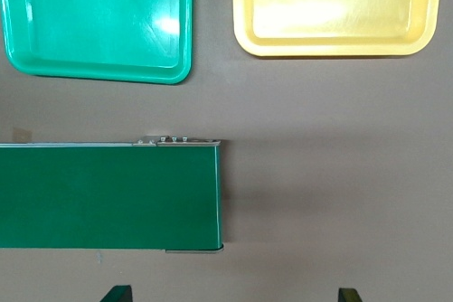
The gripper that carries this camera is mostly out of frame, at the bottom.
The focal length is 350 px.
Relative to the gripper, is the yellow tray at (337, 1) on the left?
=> No.
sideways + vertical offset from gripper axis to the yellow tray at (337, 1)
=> 11.7 cm to the right, 25.1 cm up.
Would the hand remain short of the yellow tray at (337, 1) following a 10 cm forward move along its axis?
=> Yes.
